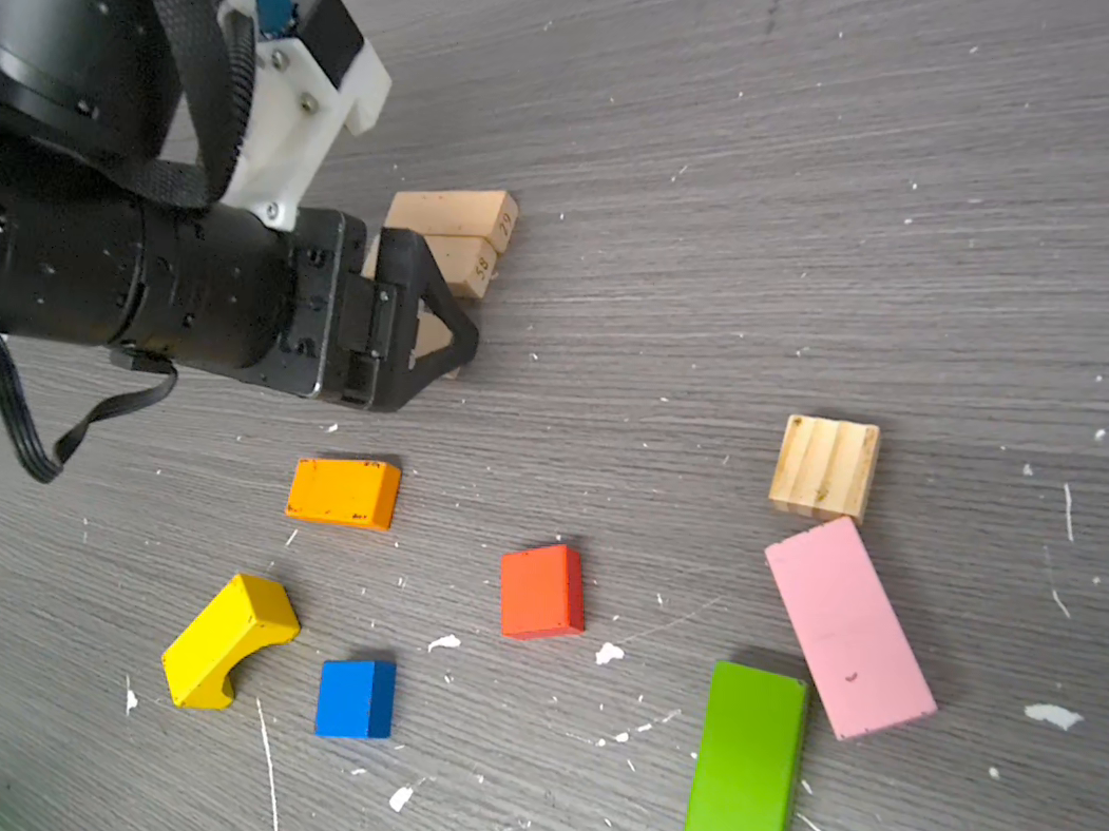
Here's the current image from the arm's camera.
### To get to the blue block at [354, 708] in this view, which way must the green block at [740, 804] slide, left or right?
left

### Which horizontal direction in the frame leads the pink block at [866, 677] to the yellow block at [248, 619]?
left

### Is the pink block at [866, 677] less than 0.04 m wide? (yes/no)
yes

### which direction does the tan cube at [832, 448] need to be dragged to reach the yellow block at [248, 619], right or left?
left

